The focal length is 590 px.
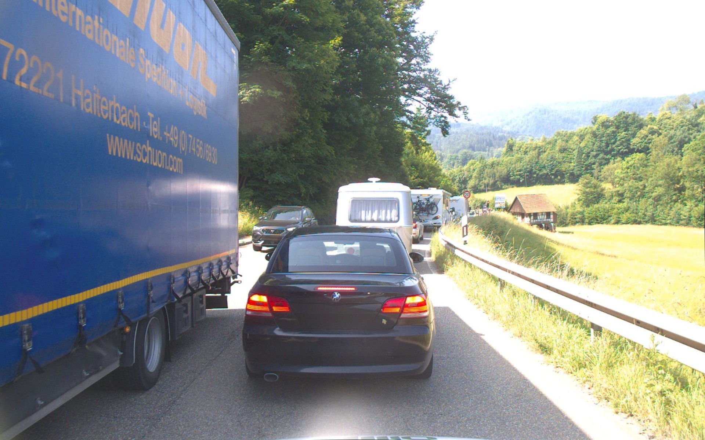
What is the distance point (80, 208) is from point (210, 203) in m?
3.47

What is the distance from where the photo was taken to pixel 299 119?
36939 mm

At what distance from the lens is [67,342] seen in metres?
3.39

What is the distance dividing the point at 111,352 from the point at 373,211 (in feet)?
35.3

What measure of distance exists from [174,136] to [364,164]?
42.1 meters

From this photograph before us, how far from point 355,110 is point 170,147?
1455 inches

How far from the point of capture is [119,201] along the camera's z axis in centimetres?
425

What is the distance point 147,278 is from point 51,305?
1.62 meters

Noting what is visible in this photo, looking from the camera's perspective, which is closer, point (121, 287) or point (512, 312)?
point (121, 287)

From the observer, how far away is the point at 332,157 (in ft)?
140

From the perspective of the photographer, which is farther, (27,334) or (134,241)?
(134,241)

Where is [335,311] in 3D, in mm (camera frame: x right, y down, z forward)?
(-181, 715, 4700)

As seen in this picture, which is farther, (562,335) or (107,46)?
(562,335)

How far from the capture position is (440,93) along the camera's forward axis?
66604 millimetres

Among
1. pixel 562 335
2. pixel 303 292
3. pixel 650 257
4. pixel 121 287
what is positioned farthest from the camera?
pixel 650 257

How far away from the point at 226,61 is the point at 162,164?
323cm

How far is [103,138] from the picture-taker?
397 cm

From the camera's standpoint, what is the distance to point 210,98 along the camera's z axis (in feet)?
23.0

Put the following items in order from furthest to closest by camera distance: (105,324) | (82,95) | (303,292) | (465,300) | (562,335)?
(465,300) → (562,335) → (303,292) → (105,324) → (82,95)

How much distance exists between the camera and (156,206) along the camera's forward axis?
16.6 ft

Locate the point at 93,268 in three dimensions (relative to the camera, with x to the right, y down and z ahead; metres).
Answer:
(-1.69, 0.32, 3.78)

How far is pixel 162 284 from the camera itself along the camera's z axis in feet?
16.9

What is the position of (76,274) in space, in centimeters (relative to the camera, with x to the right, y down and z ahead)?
(-169, 33, 356)
